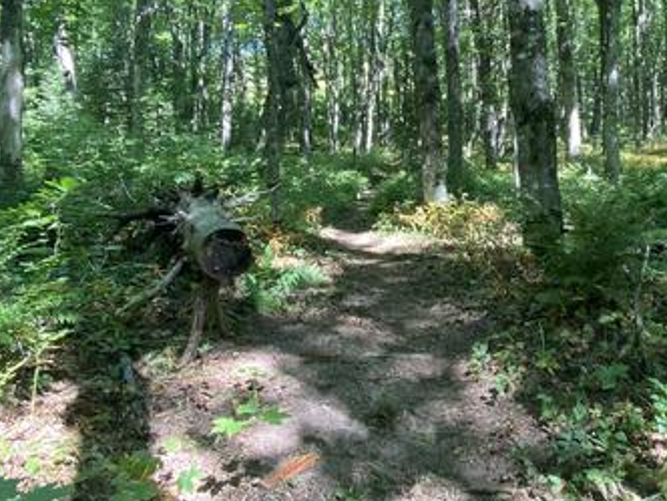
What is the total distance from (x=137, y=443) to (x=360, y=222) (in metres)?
7.01

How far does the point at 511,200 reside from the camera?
31.3ft

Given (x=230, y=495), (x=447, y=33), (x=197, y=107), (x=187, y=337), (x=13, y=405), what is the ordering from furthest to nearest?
(x=197, y=107) → (x=447, y=33) → (x=187, y=337) → (x=13, y=405) → (x=230, y=495)

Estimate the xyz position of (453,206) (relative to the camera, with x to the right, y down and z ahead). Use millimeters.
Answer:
(1986, -731, 9417)

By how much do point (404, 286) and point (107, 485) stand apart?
12.0ft

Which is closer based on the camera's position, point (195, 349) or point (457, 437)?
point (457, 437)

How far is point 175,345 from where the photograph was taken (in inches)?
205

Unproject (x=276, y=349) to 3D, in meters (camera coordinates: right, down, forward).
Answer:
(-0.40, 0.77, 5.25)

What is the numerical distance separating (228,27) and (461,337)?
70.9 ft

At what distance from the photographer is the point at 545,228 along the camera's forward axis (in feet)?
17.7

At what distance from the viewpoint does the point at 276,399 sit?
442 cm

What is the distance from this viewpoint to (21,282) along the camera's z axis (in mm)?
5103

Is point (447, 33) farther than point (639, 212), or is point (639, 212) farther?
point (447, 33)

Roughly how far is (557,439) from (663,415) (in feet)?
2.12

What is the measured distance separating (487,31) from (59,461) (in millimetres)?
16870

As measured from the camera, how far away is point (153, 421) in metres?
4.21

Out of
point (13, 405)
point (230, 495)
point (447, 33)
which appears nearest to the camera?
point (230, 495)

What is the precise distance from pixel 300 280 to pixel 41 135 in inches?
308

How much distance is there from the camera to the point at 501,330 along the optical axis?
4889mm

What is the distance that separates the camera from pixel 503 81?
72.8 ft

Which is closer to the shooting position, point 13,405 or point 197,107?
point 13,405

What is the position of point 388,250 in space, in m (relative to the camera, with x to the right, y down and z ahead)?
(0.83, -0.03, 8.26)

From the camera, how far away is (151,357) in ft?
16.2
